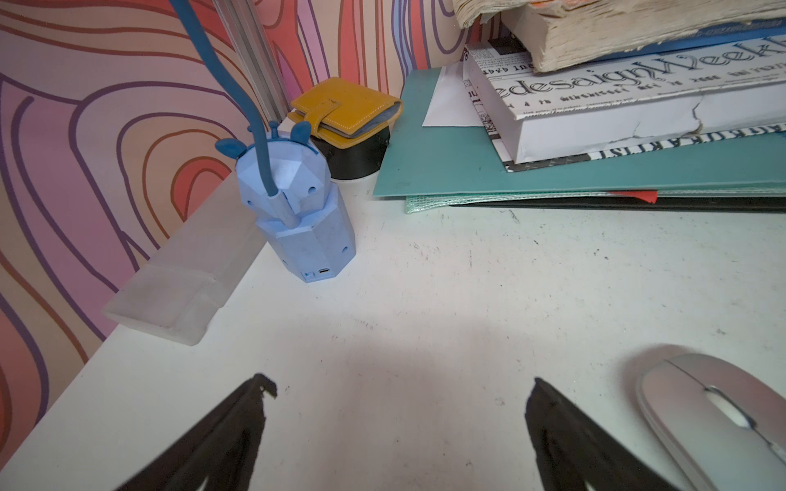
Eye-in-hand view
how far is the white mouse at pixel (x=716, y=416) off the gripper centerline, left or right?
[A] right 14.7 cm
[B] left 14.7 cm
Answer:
A
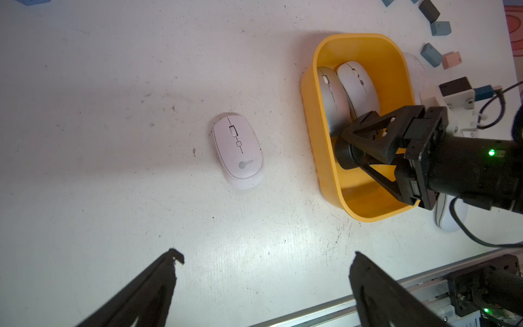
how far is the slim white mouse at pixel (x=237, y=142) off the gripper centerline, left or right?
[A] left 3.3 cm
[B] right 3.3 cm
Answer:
A
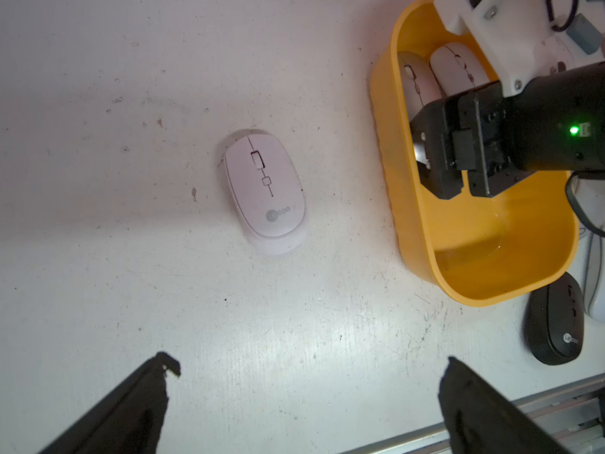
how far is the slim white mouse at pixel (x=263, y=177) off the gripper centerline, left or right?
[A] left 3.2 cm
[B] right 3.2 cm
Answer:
A
